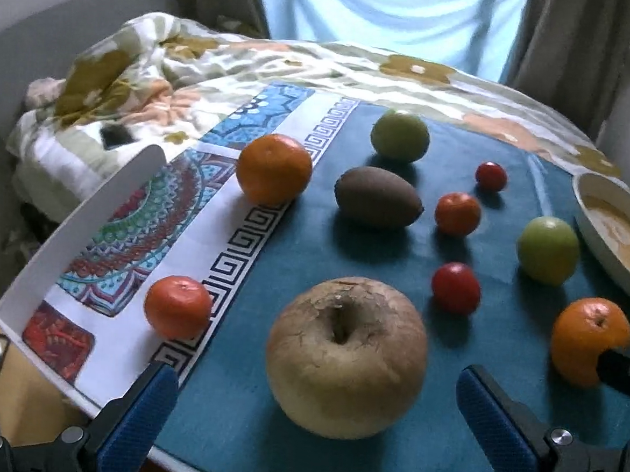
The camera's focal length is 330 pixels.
> To put the small red fruit at column 456, row 289 dead centre, is aiming the camera a bit more to the left the correct fix?
no
> If I put my fingers on the left side of the kiwi at column 373, row 197, from the camera's view, are they between the kiwi at column 373, row 197 and the green apple at column 549, row 250?
no
> Swinging the camera left or right: which one points it more away from the blue cloth at column 429, row 3?
left
